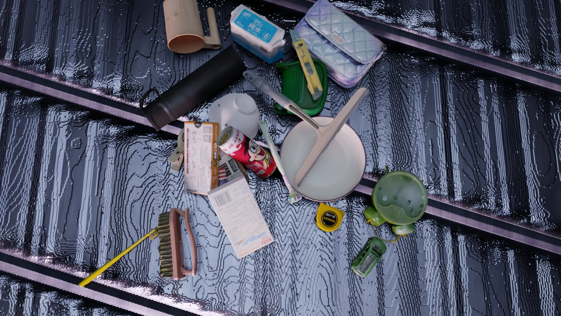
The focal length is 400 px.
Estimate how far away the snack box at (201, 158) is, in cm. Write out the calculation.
Edges: (201, 122), (201, 194)
Actual span across the line of sight ≈ 15.3 cm
Span in the image = 194 − 122 = 72 px
Distance = focal length × actual span ÷ span in the image = 400 × 15.3 ÷ 72 = 85.0 cm
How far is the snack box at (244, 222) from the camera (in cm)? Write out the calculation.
Edges: (224, 183), (256, 250)
Actual span across the line of sight ≈ 15.3 cm
Span in the image = √((256 − 224)² + (250 − 183)²) = 74 px
Distance = focal length × actual span ÷ span in the image = 400 × 15.3 ÷ 74 = 82.7 cm
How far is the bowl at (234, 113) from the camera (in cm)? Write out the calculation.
Edges: (208, 115), (259, 115)
Actual span across the line of sight ≈ 10.9 cm
Span in the image = 259 − 208 = 51 px
Distance = focal length × actual span ÷ span in the image = 400 × 10.9 ÷ 51 = 85.5 cm
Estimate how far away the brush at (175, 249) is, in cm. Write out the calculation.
Edges: (175, 207), (178, 279)
Actual span across the line of sight ≈ 14.8 cm
Span in the image = √((178 − 175)² + (279 − 207)²) = 72 px
Distance = focal length × actual span ÷ span in the image = 400 × 14.8 ÷ 72 = 82.2 cm
